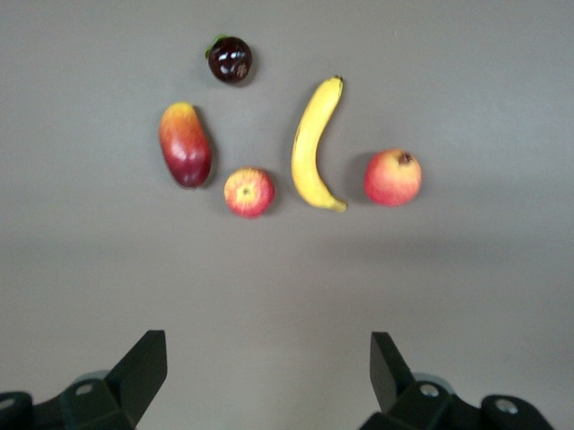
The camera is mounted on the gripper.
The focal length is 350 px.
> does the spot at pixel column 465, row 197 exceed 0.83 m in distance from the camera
no
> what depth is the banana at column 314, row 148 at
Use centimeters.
49.1 cm or so.
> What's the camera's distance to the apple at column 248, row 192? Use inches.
Approximately 18.8 in.
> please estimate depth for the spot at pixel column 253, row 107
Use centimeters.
51.9 cm, roughly.
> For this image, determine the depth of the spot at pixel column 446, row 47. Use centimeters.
It's about 49.0 cm away.
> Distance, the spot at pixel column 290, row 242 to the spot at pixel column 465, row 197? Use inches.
Looks like 11.0 in.
